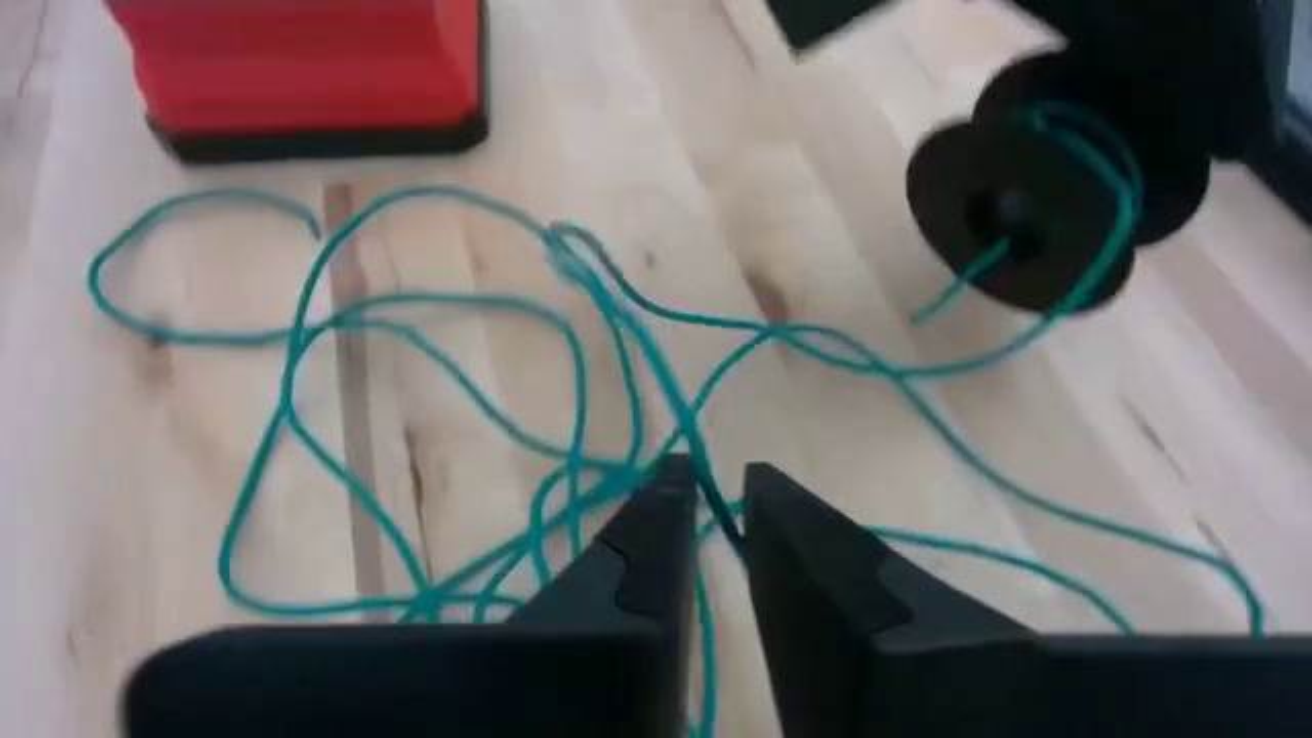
- the small black spool at (999, 181) width, estimated: 0.05m.
